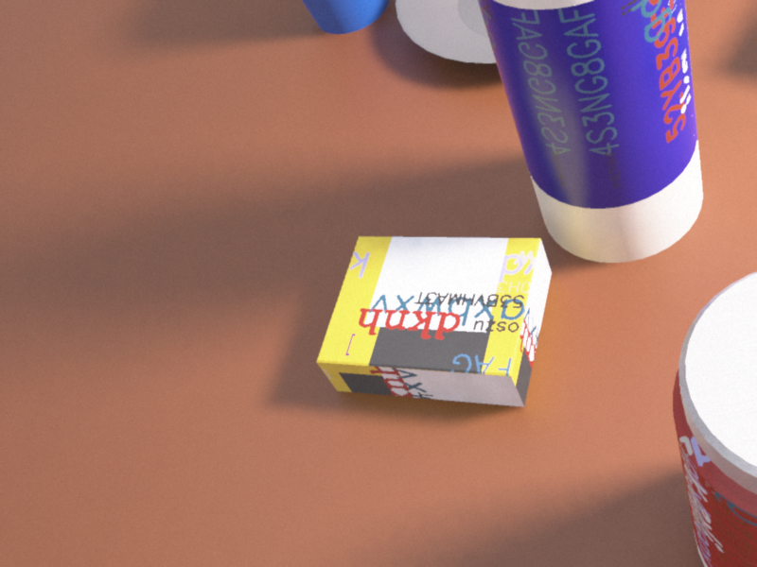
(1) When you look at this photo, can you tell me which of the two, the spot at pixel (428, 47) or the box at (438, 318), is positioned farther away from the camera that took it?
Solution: The spot at pixel (428, 47).
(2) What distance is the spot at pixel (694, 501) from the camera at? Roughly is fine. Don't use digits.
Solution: Two hundred ninety-seven millimetres.
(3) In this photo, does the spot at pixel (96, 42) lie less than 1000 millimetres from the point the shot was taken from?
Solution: Yep.
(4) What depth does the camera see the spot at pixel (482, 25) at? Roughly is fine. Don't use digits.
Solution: Five hundred sixty-five millimetres.
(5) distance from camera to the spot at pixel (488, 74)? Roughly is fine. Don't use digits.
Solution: Five hundred forty-five millimetres.
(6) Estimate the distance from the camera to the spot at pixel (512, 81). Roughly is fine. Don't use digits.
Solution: Three hundred seventy-five millimetres.
